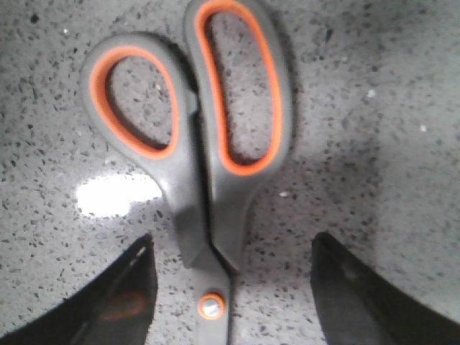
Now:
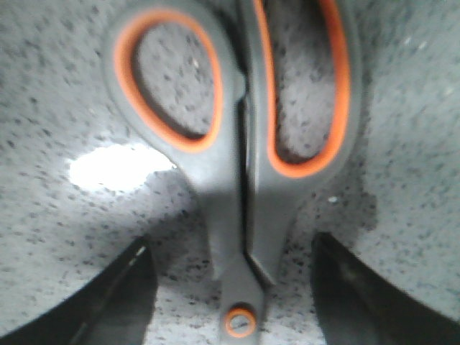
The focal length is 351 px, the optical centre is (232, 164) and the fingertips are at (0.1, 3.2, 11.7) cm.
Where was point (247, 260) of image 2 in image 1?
[212, 250]
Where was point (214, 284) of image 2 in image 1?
[189, 275]
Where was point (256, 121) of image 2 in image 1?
[208, 128]
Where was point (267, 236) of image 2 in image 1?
[226, 228]
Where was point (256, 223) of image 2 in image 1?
[216, 217]
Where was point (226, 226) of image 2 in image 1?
[191, 221]
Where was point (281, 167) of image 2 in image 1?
[232, 166]
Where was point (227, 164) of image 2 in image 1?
[187, 167]
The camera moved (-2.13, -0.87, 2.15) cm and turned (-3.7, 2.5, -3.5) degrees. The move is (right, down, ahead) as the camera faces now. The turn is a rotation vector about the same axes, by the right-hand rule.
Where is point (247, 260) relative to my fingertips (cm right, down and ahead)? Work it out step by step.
Same point in image 1: (212, 250)
Lens distortion: small
With the camera's turn undone = (212, 250) rotated by (3.7, -2.5, 3.5) degrees = (192, 225)
Shift in x = 192 - 247 = -55 px
Pixels from centre = 192 - 232 = -40 px
Depth = (focal length · move right - pixels from centre · move ahead) / shift = (351 · (-2.13) - (-40) · 2.15) / (-55) = (-747.63 - (-86)) / (-55) = -661.63 / (-55) = 12.0 cm
Right of the camera = (x - centre x) · depth / focal length = (247 - 232) · 12.0 / 351 = 0.5 cm
Down from the camera = (y - centre y) · depth / focal length = (260 - 164) · 12.0 / 351 = 3.3 cm
From the fingertips = (right, down, depth) - fingertips = (0.5, 3.3, 12.0) - (0.1, 3.2, 11.7) = (0.4, 0.1, 0.3) cm
Would the fingertips close on that exact spot? yes
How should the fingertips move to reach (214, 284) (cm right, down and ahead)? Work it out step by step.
Same point in image 1: (189, 275)
Lens distortion: small
With the camera's turn undone = (189, 275) rotated by (3.7, -2.5, 3.5) degrees = (168, 248)
Shift in x = 168 - 214 = -46 px
Pixels from centre = 168 - 232 = -64 px
Depth = (focal length · move right - pixels from centre · move ahead) / shift = (351 · (-2.13) - (-64) · 2.15) / (-46) = (-747.63 - (-137.6)) / (-46) = -610.03 / (-46) = 13.3 cm
Right of the camera = (x - centre x) · depth / focal length = (214 - 232) · 13.3 / 351 = -0.7 cm
Down from the camera = (y - centre y) · depth / focal length = (284 - 164) · 13.3 / 351 = 4.5 cm
From the fingertips = (right, down, depth) - fingertips = (-0.7, 4.5, 13.3) - (0.1, 3.2, 11.7) = (-0.8, 1.3, 1.6) cm
Would the fingertips close on that exact spot? maybe
